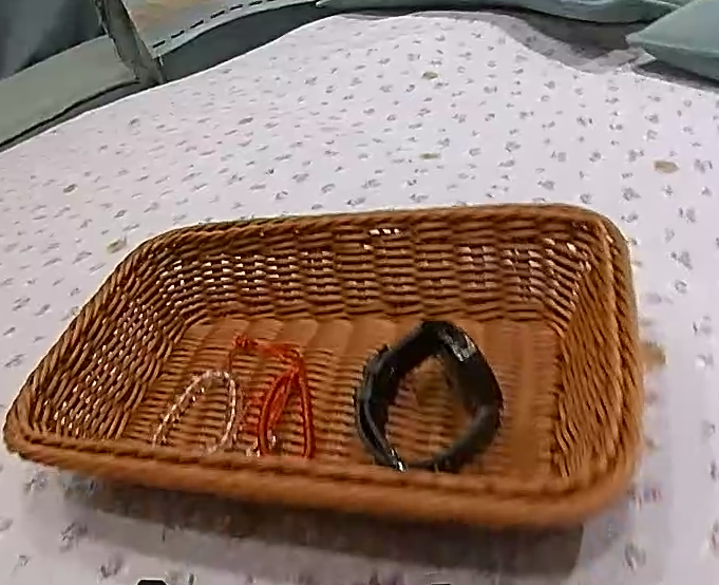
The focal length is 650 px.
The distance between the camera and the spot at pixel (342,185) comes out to 548 mm.
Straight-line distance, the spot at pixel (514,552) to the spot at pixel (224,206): 408 mm.
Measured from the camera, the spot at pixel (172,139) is 755 mm away.
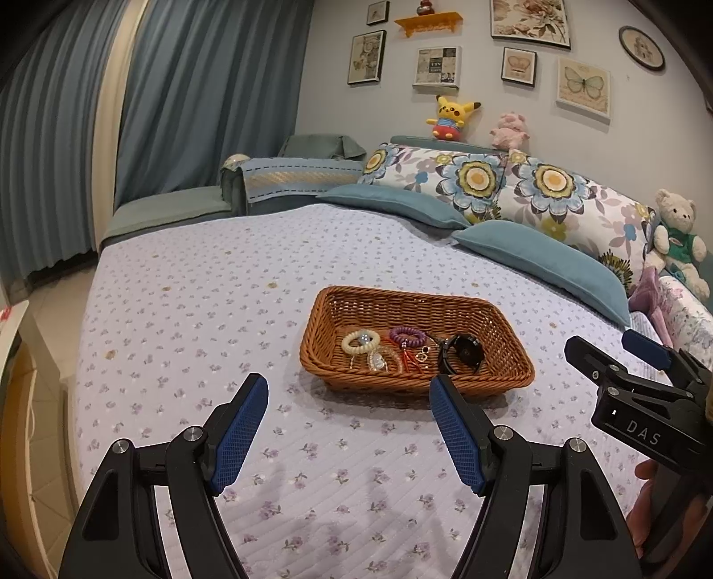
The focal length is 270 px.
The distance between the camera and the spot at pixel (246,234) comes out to 793 mm.
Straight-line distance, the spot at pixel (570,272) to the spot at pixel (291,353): 762 mm.
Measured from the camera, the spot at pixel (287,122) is 2035 mm away.
